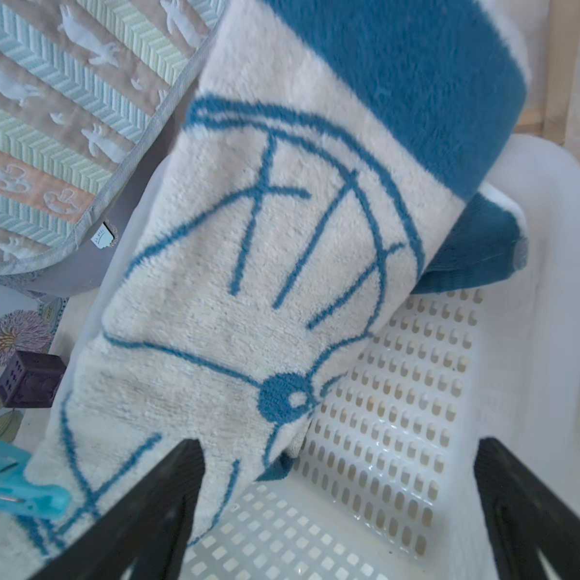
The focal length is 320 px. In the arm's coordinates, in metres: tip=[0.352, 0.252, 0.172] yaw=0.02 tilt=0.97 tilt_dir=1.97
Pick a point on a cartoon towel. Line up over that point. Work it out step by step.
Cartoon towel: at (353, 113)
Going straight down, the gripper lands at: (448, 443)
Error right in the image ~ 0.011 m, ignoring height (the point only appears left of the landing spot because of the viewpoint)
Error up in the image ~ 0.113 m
Image right, in the arm's axes = (cos(yaw), sin(yaw)) = (cos(0.02), sin(0.02)) = (1.000, 0.020)
Image up, in the arm's axes = (-sin(yaw), cos(yaw)) = (-0.020, 1.000)
Move = error right * image right + error up * image up = 0.011 * (1.000, 0.020) + 0.113 * (-0.020, 1.000) = (0.009, 0.113) m
Target = tip + move = (0.352, 0.252) + (0.009, 0.113) = (0.361, 0.365) m
Distance to move = sqrt(0.009**2 + 0.113**2) = 0.113 m
Lined up already (within 0.02 m)? 0.113 >= 0.02, so no
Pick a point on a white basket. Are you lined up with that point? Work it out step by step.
White basket: at (472, 365)
Going straight down, the gripper lands at: (448, 443)
Error right in the image ~ 0.022 m
Error up in the image ~ 0.047 m
Image right, in the arm's axes = (cos(yaw), sin(yaw)) = (cos(0.02), sin(0.02)) = (1.000, 0.020)
Image up, in the arm's axes = (-sin(yaw), cos(yaw)) = (-0.020, 1.000)
Move = error right * image right + error up * image up = 0.022 * (1.000, 0.020) + 0.047 * (-0.020, 1.000) = (0.021, 0.047) m
Target = tip + move = (0.352, 0.252) + (0.021, 0.047) = (0.373, 0.299) m
Distance to move = sqrt(0.021**2 + 0.047**2) = 0.051 m
Lined up (within 0.02 m)? 0.051 >= 0.02, so no
